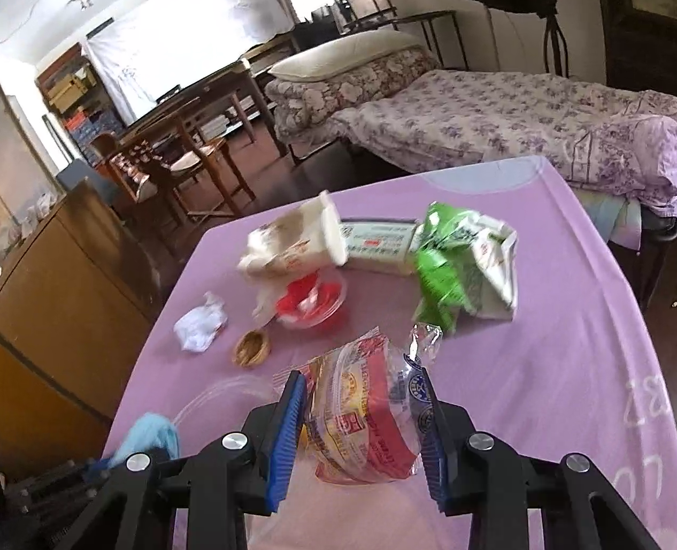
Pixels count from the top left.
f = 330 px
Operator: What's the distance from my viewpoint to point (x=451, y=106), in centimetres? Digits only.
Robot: 103.0
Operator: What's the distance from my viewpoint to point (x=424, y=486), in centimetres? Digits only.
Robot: 14.8
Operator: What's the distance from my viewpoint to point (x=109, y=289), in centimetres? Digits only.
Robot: 94.2
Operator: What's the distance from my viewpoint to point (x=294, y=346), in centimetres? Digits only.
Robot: 25.4
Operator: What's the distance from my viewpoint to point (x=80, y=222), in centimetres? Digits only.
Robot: 94.4
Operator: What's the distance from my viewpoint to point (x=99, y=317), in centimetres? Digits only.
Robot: 78.2
